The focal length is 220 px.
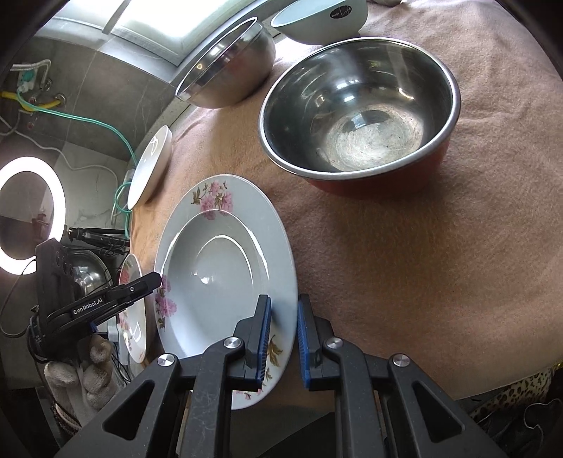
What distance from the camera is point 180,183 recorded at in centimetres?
27.4

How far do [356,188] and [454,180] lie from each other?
0.232 feet

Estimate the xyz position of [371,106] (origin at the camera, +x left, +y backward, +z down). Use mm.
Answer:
(-60, -117, -94)

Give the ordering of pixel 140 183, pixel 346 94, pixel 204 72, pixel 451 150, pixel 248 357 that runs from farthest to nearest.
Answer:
pixel 140 183 > pixel 204 72 > pixel 346 94 > pixel 451 150 > pixel 248 357

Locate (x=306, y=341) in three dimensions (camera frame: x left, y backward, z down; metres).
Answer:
(-0.009, -0.080, 0.038)

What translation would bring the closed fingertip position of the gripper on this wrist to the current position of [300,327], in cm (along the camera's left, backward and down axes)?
(-0.7, 3.7, 0.0)

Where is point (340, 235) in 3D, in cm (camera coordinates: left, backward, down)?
(-3.6, -13.3, -0.6)

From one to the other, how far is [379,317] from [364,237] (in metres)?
0.05

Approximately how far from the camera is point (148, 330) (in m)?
0.23

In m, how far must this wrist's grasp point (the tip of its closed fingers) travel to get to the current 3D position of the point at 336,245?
0.05

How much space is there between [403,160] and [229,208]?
13.2 centimetres

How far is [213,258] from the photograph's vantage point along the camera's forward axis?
0.19 meters

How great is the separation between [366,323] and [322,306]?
0.099 feet

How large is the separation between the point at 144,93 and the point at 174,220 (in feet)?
1.51

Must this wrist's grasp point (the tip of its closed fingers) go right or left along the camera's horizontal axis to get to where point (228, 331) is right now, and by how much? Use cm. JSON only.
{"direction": "left", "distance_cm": 4.6}

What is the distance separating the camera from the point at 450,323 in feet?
0.28

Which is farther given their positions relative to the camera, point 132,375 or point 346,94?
point 132,375

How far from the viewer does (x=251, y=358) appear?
0.243 ft

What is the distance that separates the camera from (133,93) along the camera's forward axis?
0.35 m

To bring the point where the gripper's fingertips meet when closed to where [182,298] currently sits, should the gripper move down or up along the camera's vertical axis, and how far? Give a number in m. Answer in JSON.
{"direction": "down", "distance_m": 0.021}

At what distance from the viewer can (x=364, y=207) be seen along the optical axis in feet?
0.41

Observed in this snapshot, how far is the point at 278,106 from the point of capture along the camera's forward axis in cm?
11.8

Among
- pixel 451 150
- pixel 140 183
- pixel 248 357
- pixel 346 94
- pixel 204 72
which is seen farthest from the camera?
pixel 140 183

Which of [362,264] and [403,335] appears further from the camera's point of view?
[362,264]

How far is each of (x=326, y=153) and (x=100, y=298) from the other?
0.728ft

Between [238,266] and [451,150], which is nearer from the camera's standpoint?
[451,150]

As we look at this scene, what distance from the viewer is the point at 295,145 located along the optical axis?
124 mm
